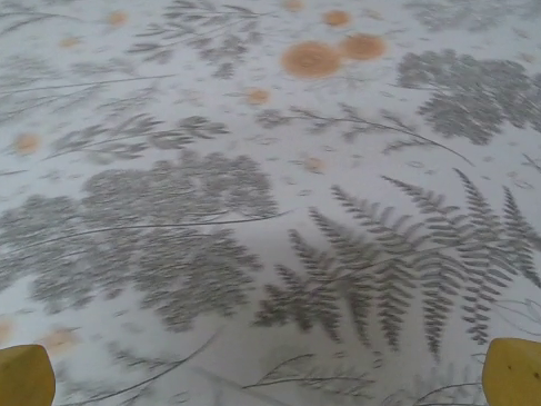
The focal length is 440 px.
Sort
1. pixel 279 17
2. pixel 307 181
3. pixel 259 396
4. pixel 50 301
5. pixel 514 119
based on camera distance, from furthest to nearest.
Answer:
pixel 279 17 → pixel 514 119 → pixel 307 181 → pixel 50 301 → pixel 259 396

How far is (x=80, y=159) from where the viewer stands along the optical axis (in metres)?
0.255

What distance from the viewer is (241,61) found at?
0.305 m

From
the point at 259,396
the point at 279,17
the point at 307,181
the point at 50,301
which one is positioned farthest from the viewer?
the point at 279,17

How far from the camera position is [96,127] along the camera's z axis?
0.883 ft

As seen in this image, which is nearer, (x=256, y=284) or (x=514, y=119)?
(x=256, y=284)

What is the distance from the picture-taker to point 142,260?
21.8 cm

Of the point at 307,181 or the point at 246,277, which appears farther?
the point at 307,181

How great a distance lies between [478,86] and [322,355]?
212 mm

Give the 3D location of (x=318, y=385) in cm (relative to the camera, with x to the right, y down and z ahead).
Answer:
(2.0, 7.8, 18.6)

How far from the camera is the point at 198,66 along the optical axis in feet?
0.991

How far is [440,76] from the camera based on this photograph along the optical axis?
29.8 centimetres

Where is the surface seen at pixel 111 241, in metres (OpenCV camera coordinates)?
(-0.083, 0.020, 0.224)

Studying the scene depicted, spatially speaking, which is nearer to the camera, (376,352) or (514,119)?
(376,352)

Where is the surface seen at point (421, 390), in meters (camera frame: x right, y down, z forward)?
(0.064, 0.080, 0.185)

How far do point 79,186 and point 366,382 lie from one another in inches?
7.15

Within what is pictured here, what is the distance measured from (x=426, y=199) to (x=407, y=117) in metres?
0.063

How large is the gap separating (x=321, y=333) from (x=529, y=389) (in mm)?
123

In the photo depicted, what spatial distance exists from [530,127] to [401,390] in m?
0.187

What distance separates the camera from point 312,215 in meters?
0.234

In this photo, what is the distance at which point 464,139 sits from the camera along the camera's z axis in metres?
0.265

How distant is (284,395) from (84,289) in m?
0.107

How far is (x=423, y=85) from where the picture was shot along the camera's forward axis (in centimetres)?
29.3
